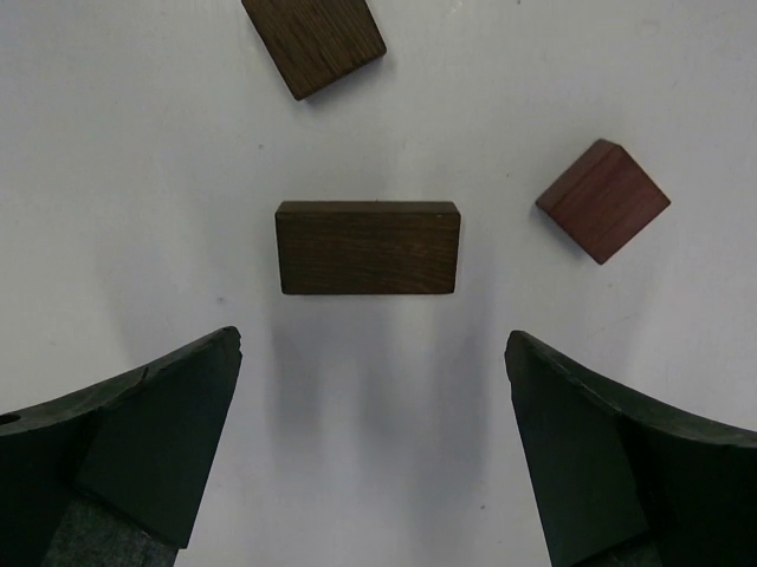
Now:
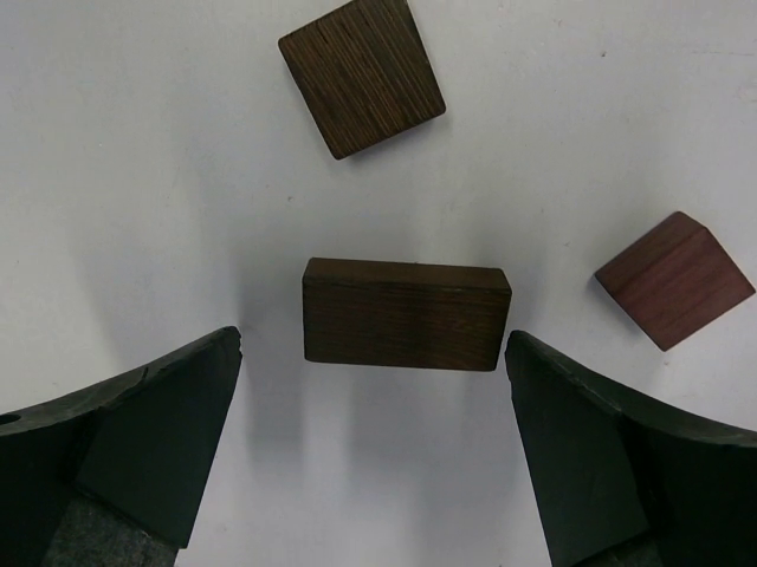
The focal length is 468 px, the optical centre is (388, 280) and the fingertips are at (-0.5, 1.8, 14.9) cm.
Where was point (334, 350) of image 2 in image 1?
[307, 281]
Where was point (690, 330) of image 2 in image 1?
[620, 242]
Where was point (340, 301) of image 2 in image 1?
[309, 233]
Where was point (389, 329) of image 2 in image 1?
[355, 257]
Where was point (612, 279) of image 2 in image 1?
[547, 200]
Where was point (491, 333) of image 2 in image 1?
[446, 255]
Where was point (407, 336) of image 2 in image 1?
[371, 263]
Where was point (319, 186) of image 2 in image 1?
[285, 133]
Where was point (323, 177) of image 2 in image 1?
[288, 124]
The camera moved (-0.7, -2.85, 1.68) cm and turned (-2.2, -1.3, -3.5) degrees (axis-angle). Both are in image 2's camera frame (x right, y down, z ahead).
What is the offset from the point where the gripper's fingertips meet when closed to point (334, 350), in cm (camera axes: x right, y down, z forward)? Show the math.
In image 1: (307, 281)
Lens distortion: small
Corrected for the turn = (307, 281) rotated by (2.2, 1.3, 3.5) degrees = (318, 258)
Parallax in y = 258 - 350 = -92 px
Pixels from centre = 258 - 280 = -22 px
Depth = (focal length × move down - pixels from centre × move ahead) / parallax = (468 × (-2.85) - (-22) × 1.68) / (-92) = (-1333.8 - (-36.96)) / (-92) = -1296.84 / (-92) = 14.1 cm
Right of the camera = (x - centre x) × depth / focal length = (334 - 388) × 14.1 / 468 = -1.6 cm
Down from the camera = (y - centre y) × depth / focal length = (350 - 280) × 14.1 / 468 = 2.1 cm
From the fingertips = (right, down, depth) - fingertips = (-1.6, 2.1, 14.1) - (-0.5, 1.8, 14.9) = (-1.1, 0.3, -0.8) cm
Is that point where the fingertips would close? yes
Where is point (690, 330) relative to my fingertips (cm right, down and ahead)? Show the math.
In image 1: (620, 242)
Lens distortion: small
Corrected for the turn = (620, 242) rotated by (2.2, 1.3, 3.5) degrees = (637, 238)
Parallax in y = 238 - 330 = -92 px
Pixels from centre = 238 - 280 = -42 px
Depth = (focal length × move down - pixels from centre × move ahead) / parallax = (468 × (-2.85) - (-42) × 1.68) / (-92) = (-1333.8 - (-70.56)) / (-92) = -1263.24 / (-92) = 13.7 cm
Right of the camera ≈ 9.0 cm
Down from the camera ≈ 1.5 cm
From the fingertips = (right, down, depth) - fingertips = (9.0, 1.5, 13.7) - (-0.5, 1.8, 14.9) = (9.5, -0.3, -1.2) cm
Is that point where the fingertips would close? no
